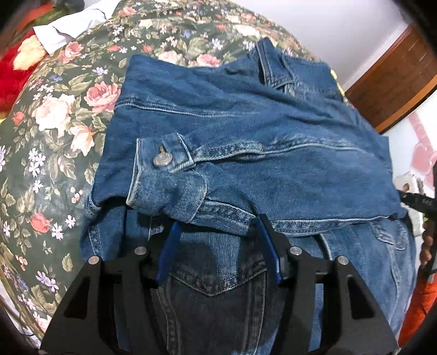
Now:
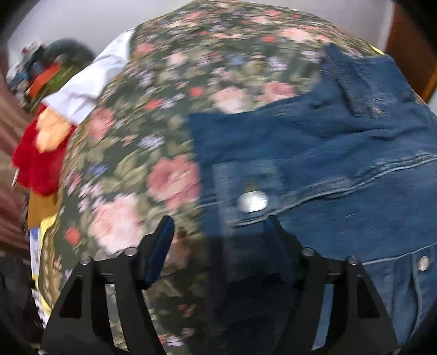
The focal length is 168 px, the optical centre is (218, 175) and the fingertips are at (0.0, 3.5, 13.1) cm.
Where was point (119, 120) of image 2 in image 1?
[84, 54]
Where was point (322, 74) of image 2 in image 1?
[247, 55]
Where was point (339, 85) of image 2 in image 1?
[259, 65]
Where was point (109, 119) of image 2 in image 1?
[77, 52]
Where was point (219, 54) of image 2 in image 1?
[178, 28]
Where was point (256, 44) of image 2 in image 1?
[209, 28]
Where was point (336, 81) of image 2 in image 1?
[256, 61]
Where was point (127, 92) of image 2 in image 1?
[99, 36]
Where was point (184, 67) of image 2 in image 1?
[147, 30]
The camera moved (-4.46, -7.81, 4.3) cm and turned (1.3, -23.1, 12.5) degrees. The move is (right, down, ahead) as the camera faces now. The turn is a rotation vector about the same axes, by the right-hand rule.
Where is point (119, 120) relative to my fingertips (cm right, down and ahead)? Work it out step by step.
Same point in image 1: (84, 54)
Lens distortion: too large to triangulate
Estimated depth ≈ 20.0 cm
Right of the camera ≈ -14.1 cm
Down from the camera ≈ -7.9 cm
From the fingertips = (right, down, depth) − fingertips = (-14.1, -7.9, 20.0) − (0.0, 3.5, 13.1) = (-14.1, -11.4, 6.9) cm
Would the fingertips close on that exact spot? no
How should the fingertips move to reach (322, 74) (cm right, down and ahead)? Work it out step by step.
Same point in image 1: (247, 55)
Lens distortion: too large to triangulate
Estimated depth ≈ 15.5 cm
Right of the camera ≈ 13.3 cm
Down from the camera ≈ -13.0 cm
From the fingertips = (right, down, depth) − fingertips = (13.3, -13.0, 15.5) − (0.0, 3.5, 13.1) = (13.3, -16.5, 2.4) cm
Would the fingertips close on that exact spot? no
